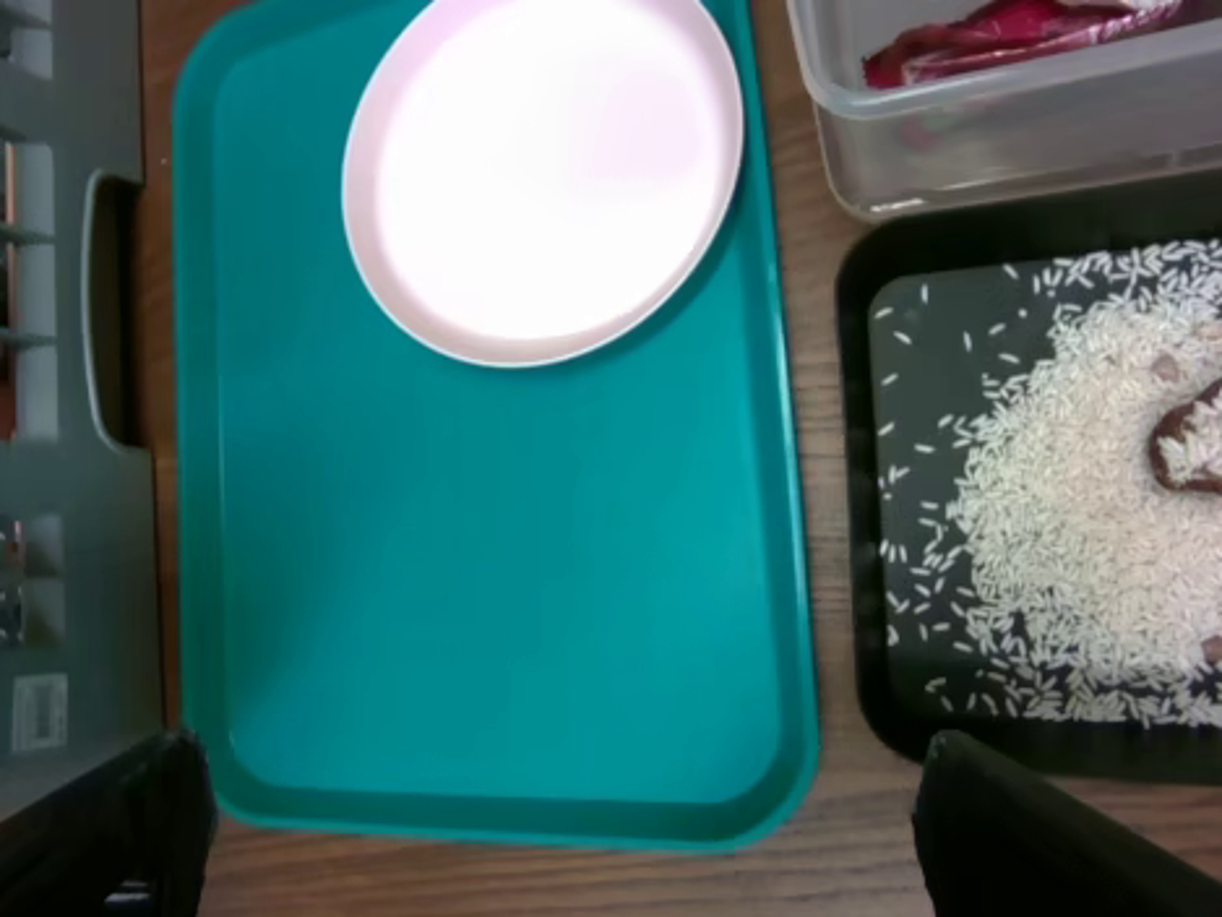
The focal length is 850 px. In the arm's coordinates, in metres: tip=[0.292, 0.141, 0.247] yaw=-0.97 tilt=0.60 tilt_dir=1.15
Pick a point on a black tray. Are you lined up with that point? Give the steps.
Black tray: at (1220, 204)
Going straight down, the gripper lands at: (778, 601)
Offset right in the image ≈ 0.149 m
Offset up in the image ≈ 0.139 m
Image right, in the arm's axes = (cos(yaw), sin(yaw)) = (cos(-0.97), sin(-0.97)) = (0.565, -0.825)
Image up, in the arm's axes = (-sin(yaw), cos(yaw)) = (0.825, 0.565)
Move = offset right · image right + offset up · image up = 0.149 · (0.565, -0.825) + 0.139 · (0.825, 0.565) = (0.199, -0.044) m
New position = tip + move = (0.292, 0.141) + (0.199, -0.044) = (0.491, 0.097) m
Length of the move = √(0.199² + (-0.044)²) = 0.204 m
Lined up (within 0.02 m)? 0.204 ≥ 0.02, so no
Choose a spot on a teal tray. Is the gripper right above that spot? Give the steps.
Teal tray: at (496, 616)
Going straight down, the gripper lands at: (778, 601)
Offset right in the image ≈ -0.123 m
Offset up in the image ≈ -0.011 m
Image right, in the arm's axes = (cos(yaw), sin(yaw)) = (cos(-0.97), sin(-0.97)) = (0.565, -0.825)
Image up, in the arm's axes = (-sin(yaw), cos(yaw)) = (0.825, 0.565)
Move = offset right · image right + offset up · image up = -0.123 · (0.565, -0.825) + (-0.011) · (0.825, 0.565) = (-0.079, 0.095) m
New position = tip + move = (0.292, 0.141) + (-0.079, 0.095) = (0.213, 0.236) m
Length of the move = √((-0.079)² + 0.095²) = 0.124 m
Lined up (within 0.02 m)? 0.124 ≥ 0.02, so no
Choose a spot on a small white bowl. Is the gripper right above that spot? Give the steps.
Small white bowl: at (543, 165)
Going straight down, the gripper lands at: (778, 601)
Offset right in the image ≈ -0.101 m
Offset up in the image ≈ 0.190 m
Image right, in the arm's axes = (cos(yaw), sin(yaw)) = (cos(-0.97), sin(-0.97)) = (0.565, -0.825)
Image up, in the arm's axes = (-sin(yaw), cos(yaw)) = (0.825, 0.565)
Move = offset right · image right + offset up · image up = -0.101 · (0.565, -0.825) + 0.190 · (0.825, 0.565) = (0.100, 0.191) m
New position = tip + move = (0.292, 0.141) + (0.100, 0.191) = (0.392, 0.332) m
Length of the move = √(0.100² + 0.191²) = 0.216 m
Lined up (within 0.02 m)? 0.216 ≥ 0.02, so no
